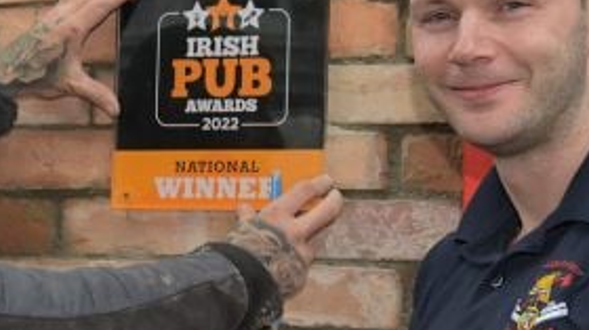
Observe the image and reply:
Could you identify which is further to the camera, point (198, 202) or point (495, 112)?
point (198, 202)

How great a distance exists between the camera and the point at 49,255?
2.11m

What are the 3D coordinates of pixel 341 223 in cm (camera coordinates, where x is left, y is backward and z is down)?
(-6, -200, 8)

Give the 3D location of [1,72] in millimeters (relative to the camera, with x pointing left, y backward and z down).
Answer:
(414, -2049, -132)

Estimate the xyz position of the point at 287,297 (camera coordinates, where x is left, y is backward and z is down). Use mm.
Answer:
(9, -1841, 167)

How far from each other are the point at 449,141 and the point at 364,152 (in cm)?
11

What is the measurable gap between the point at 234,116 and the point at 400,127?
0.23 meters

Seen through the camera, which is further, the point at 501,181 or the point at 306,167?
the point at 306,167

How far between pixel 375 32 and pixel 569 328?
2.42 feet

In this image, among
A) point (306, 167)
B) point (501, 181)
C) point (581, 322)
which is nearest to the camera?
point (581, 322)

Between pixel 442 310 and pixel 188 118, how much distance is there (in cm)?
58

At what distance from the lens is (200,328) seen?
1.67 m

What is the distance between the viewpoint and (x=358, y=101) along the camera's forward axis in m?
2.01

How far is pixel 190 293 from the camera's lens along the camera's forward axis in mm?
1664

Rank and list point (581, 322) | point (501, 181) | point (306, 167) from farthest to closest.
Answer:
1. point (306, 167)
2. point (501, 181)
3. point (581, 322)

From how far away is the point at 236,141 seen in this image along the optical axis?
6.68ft

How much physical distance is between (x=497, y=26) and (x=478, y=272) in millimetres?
269

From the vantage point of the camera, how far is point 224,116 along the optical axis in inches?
80.4

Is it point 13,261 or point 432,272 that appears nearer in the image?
point 432,272

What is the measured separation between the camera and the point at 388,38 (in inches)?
78.7

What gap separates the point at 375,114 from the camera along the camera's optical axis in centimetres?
200

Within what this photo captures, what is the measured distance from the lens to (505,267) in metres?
1.52

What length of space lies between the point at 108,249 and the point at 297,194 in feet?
1.15
